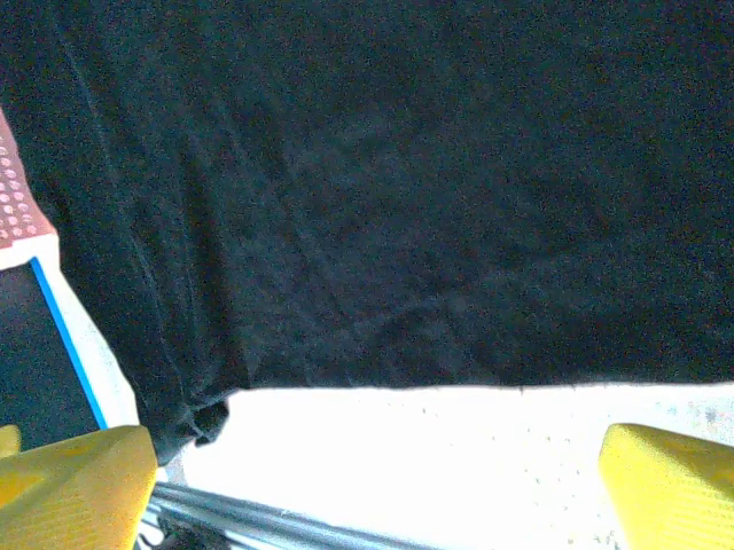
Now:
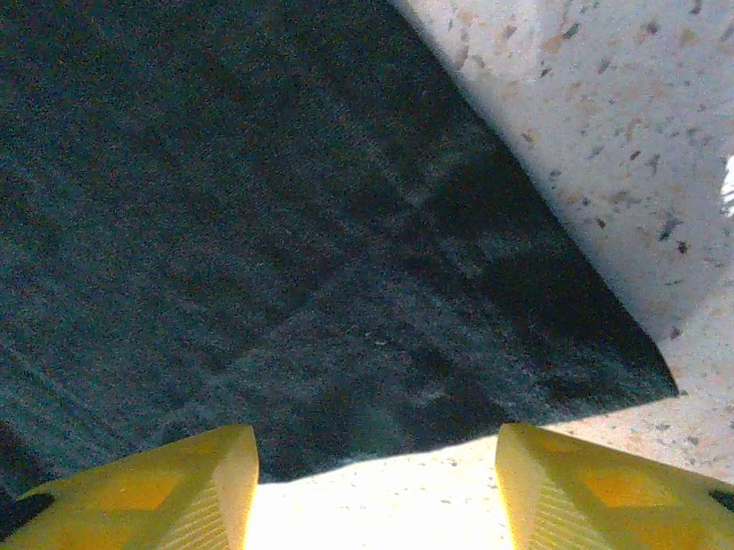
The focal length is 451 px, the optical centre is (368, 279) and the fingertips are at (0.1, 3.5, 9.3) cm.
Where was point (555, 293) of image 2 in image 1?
out of view
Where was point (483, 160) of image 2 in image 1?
out of view
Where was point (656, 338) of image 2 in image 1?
out of view
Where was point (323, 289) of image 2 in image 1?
[683, 213]
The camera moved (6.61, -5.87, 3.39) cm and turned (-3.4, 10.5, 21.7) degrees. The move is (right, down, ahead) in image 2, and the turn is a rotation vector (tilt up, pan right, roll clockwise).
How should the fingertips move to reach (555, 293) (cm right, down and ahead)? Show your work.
Match in image 1: out of view, so can't triangulate
Depth by eye ≈ 8.8 cm
Right of the camera = (x − centre x) × depth / focal length = (555 − 368) × 8.8 / 451 = 3.6 cm
Down from the camera = (y − centre y) × depth / focal length = (293 − 279) × 8.8 / 451 = 0.3 cm
Offset = (right, down, depth) − fingertips = (3.6, 0.3, 8.8) − (0.1, 3.5, 9.3) = (3.5, -3.2, -0.5) cm
If I closed now, would that point be between the fingertips? no
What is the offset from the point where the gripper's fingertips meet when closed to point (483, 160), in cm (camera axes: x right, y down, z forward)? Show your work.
Match in image 1: out of view, so can't triangulate
Depth by eye ≈ 8.0 cm
Right of the camera = (x − centre x) × depth / focal length = (483 − 368) × 8.0 / 451 = 2.0 cm
Down from the camera = (y − centre y) × depth / focal length = (160 − 279) × 8.0 / 451 = -2.1 cm
Offset = (right, down, depth) − fingertips = (2.0, -2.1, 8.0) − (0.1, 3.5, 9.3) = (1.9, -5.6, -1.3) cm
If I closed now, would that point be between the fingertips? no
